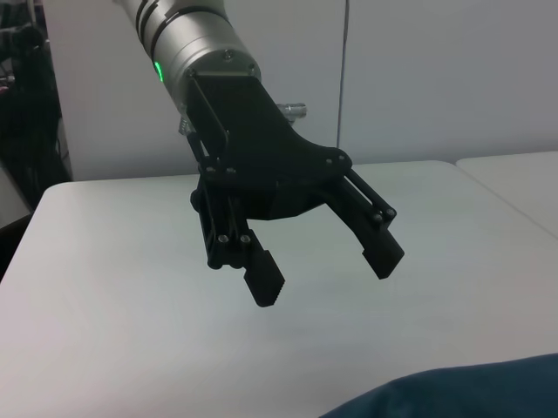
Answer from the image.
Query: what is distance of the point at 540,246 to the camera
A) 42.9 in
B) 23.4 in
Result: B) 23.4 in
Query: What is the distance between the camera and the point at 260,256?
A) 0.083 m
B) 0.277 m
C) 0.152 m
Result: B) 0.277 m
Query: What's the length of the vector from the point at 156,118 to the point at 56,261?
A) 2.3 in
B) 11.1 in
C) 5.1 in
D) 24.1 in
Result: B) 11.1 in
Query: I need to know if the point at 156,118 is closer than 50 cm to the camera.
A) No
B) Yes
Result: A) No
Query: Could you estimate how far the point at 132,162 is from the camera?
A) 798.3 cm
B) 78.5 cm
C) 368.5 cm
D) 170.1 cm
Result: B) 78.5 cm
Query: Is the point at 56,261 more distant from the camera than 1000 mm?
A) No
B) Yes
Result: A) No
